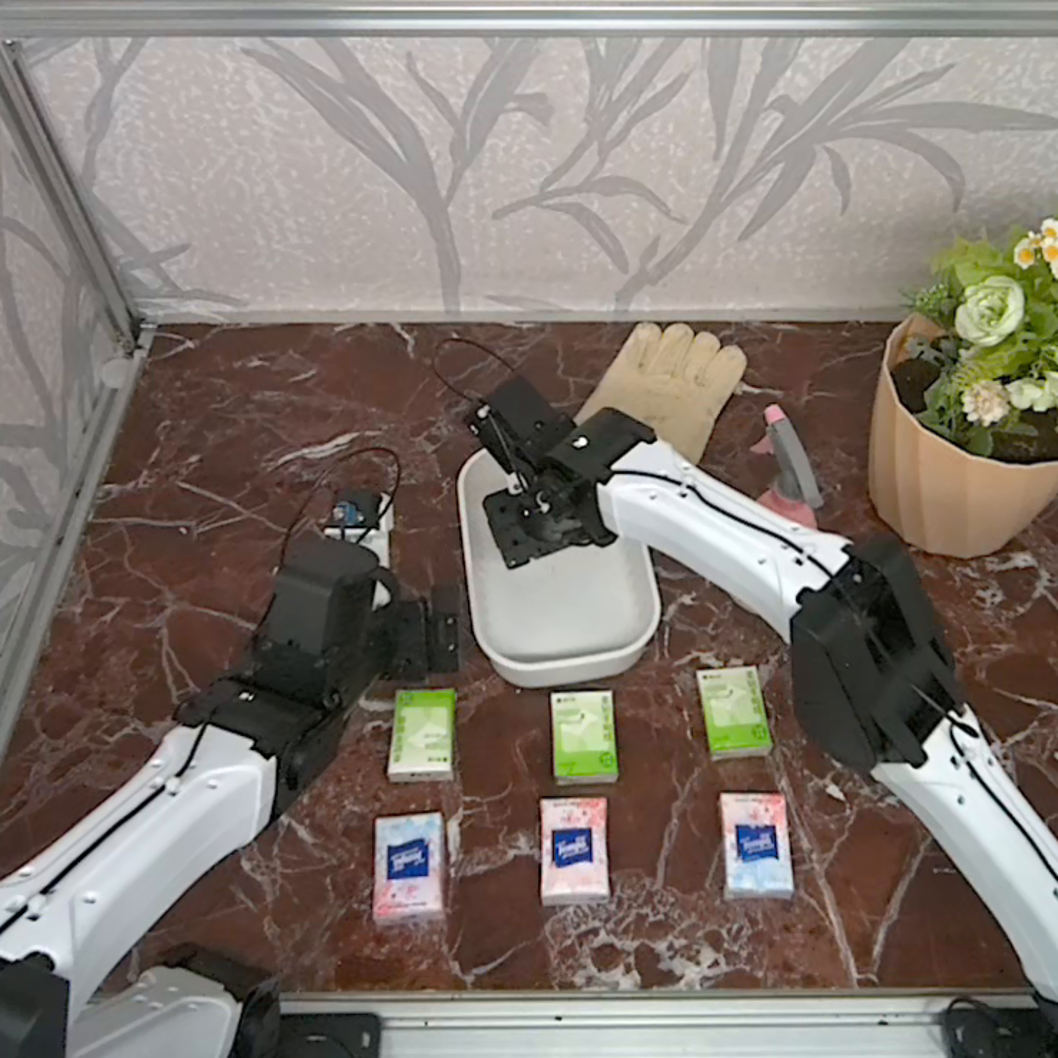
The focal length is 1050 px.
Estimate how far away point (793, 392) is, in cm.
116.3
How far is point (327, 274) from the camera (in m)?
1.226
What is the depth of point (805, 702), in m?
0.658
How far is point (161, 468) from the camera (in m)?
1.100
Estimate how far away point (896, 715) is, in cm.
64.1
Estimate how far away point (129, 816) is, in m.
0.522
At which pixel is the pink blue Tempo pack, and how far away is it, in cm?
(410, 849), 82.1 cm
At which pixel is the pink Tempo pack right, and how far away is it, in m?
(573, 828), 0.834 m
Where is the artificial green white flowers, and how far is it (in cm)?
(992, 337), 86.0 cm
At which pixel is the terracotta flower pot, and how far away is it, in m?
(948, 497), 0.913 m
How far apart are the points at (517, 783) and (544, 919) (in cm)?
11.0
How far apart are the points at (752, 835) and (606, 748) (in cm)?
13.5
